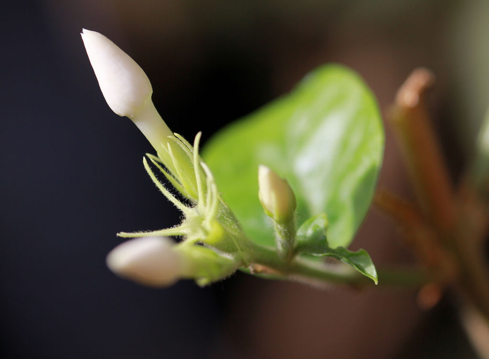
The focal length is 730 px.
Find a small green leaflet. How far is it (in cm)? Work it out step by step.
Location: (321, 248)
Opposite edges: (299, 228), (376, 273)
Apparent size = sqrt((376 - 299)^2 + (273 - 228)^2) = 89 px
True size ≈ 1.3 cm
Depth = focal length * true size / apparent size = 730 * 1.3 / 89 = 10.7 cm
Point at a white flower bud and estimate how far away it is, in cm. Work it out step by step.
Location: (126, 88)
Opposite edges: (85, 28), (171, 166)
Apparent size = sqrt((171 - 85)^2 + (166 - 28)^2) = 163 px
True size ≈ 2.3 cm
Depth = focal length * true size / apparent size = 730 * 2.3 / 163 = 10.3 cm
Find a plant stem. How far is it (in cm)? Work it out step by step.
Location: (326, 272)
Opposite edges: (250, 260), (425, 282)
Apparent size = sqrt((425 - 250)^2 + (282 - 260)^2) = 176 px
True size ≈ 2.9 cm
Depth = focal length * true size / apparent size = 730 * 2.9 / 176 = 12.0 cm
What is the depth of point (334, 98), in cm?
15.1
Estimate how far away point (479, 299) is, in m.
0.14
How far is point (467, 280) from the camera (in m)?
0.14
